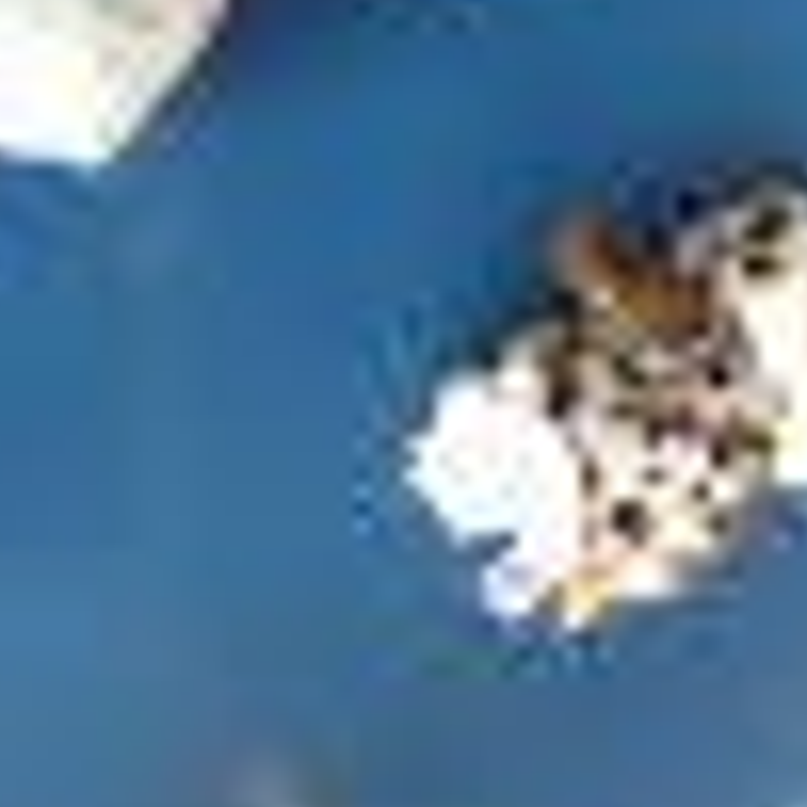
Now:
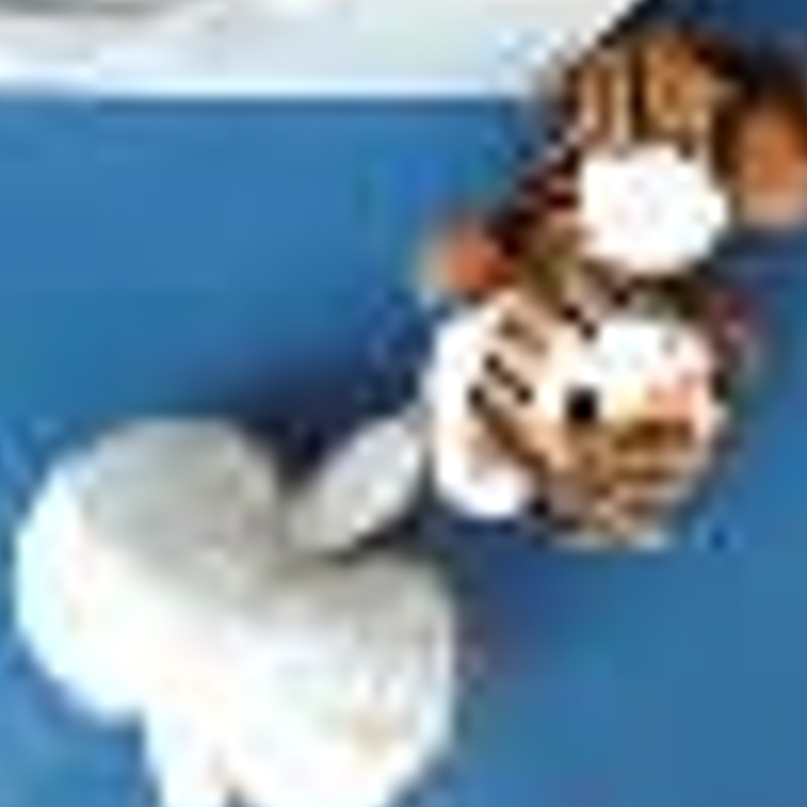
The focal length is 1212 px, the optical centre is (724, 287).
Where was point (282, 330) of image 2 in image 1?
out of view
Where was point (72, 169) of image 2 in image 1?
out of view
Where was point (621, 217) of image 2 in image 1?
out of view
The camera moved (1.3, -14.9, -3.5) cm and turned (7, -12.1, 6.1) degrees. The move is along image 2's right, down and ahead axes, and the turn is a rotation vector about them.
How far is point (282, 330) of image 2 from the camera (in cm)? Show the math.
In image 1: out of view, so can't triangulate
Depth by eye ≈ 40.0 cm
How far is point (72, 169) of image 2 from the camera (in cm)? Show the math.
In image 1: out of view, so can't triangulate
Depth by eye ≈ 37.9 cm
